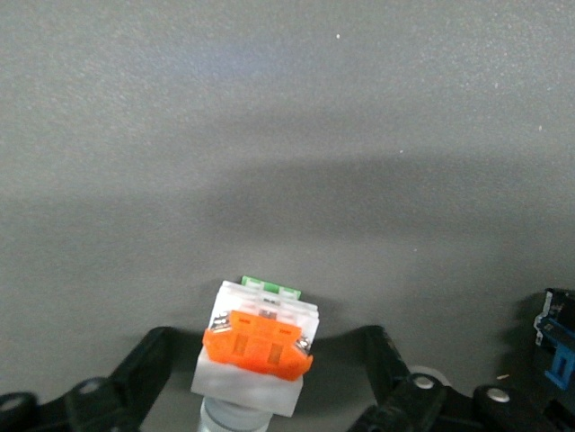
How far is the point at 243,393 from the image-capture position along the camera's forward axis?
11.8cm

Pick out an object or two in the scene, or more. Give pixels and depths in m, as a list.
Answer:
- orange block (260, 347): 0.115 m

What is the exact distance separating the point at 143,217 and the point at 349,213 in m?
0.08

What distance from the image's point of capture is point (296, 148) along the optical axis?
128 mm

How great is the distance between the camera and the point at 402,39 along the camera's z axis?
0.12m

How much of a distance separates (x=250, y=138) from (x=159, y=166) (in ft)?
0.12

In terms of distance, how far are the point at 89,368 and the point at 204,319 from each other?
0.06m

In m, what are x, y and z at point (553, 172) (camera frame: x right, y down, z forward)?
(0.098, -0.018, 0.129)

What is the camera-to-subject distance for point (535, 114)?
0.12 m

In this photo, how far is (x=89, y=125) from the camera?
0.418 ft

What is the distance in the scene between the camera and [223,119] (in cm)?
12.6

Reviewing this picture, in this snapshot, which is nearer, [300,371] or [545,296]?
[300,371]

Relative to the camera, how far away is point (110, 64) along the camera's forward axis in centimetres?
12.2

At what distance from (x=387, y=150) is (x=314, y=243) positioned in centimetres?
4.4

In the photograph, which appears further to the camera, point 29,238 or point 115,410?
point 29,238

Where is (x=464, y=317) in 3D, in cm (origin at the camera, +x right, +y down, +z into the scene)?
(7.2, 4.0, 14.3)

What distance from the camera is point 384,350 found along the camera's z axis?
0.13m

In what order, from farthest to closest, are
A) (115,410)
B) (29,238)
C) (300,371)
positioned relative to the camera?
(29,238) → (300,371) → (115,410)
